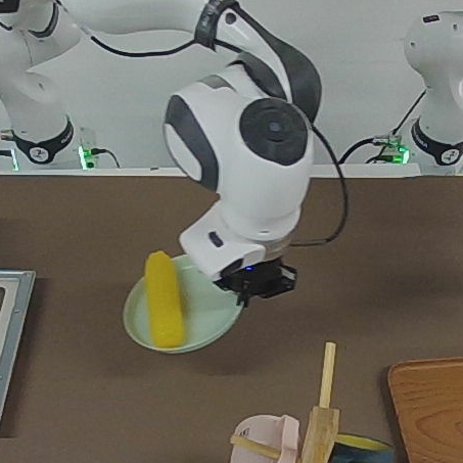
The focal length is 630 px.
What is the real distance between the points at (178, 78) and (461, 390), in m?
1.22
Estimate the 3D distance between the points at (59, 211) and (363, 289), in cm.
58.1
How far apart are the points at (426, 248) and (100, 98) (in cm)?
112.2
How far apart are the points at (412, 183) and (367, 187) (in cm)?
9.0
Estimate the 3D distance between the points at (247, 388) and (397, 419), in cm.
23.0
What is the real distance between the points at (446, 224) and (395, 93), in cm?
81.9
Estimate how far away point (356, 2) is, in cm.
161.6
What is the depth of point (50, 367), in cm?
99.2
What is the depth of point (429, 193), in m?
1.22
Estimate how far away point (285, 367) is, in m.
1.00
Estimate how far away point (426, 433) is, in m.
0.93
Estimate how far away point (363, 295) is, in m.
1.08
